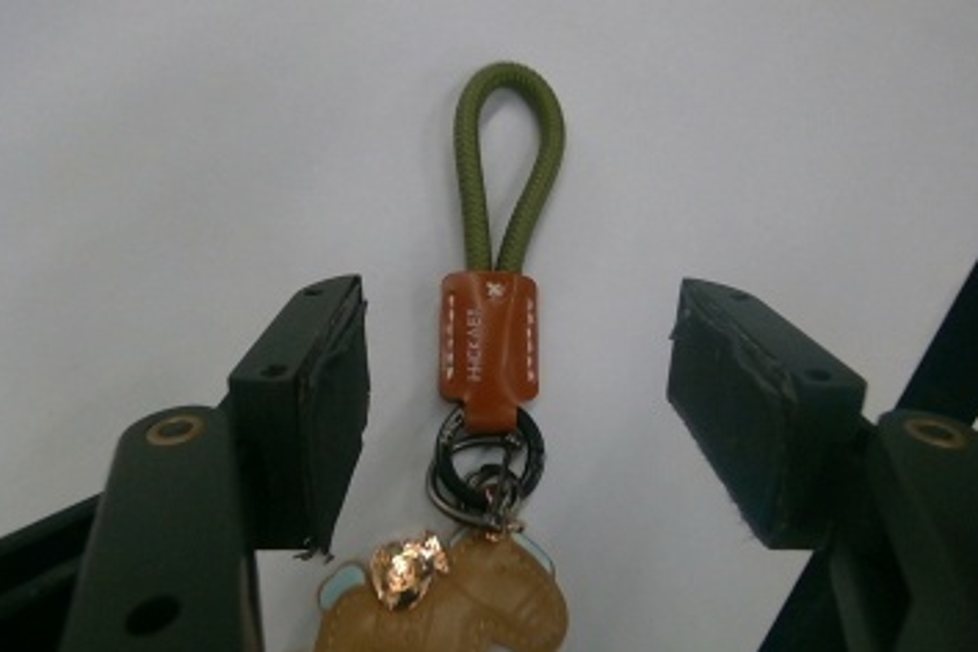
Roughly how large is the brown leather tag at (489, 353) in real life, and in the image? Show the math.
Physical size ~ 4.1 cm
Edges: (489, 272), (489, 432)
Size in pixels = 432 - 272 = 160 px
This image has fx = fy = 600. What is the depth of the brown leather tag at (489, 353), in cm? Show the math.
Depth = focal length * physical size / size in pixels = 600 * 4.1 / 160 = 15.4 cm
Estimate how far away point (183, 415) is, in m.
0.07
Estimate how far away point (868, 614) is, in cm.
6.6
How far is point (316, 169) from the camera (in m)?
0.16
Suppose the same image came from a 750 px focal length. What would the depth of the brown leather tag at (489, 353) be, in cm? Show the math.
Depth = focal length * physical size / size in pixels = 750 * 4.1 / 160 = 19.2 cm
